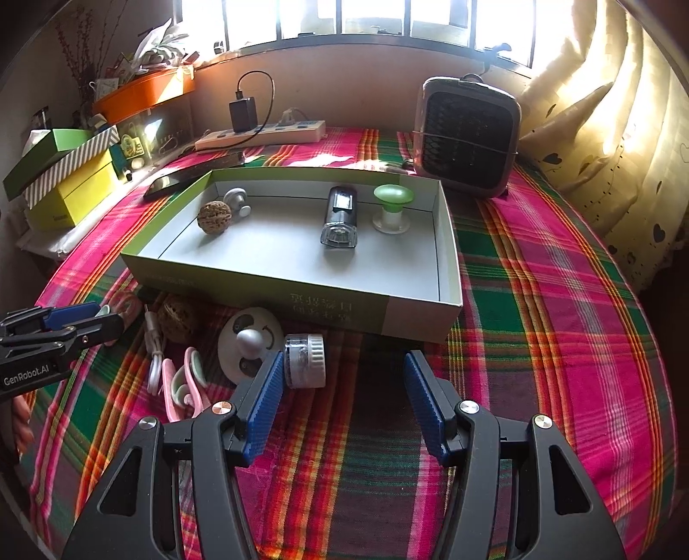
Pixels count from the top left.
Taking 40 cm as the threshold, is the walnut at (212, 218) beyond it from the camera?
nope

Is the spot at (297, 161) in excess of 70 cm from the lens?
nope

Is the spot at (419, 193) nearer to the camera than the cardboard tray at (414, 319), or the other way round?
cardboard tray at (414, 319)

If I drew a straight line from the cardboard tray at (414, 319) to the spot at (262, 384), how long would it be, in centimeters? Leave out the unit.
8.1

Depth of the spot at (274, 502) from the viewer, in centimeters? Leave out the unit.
9.0

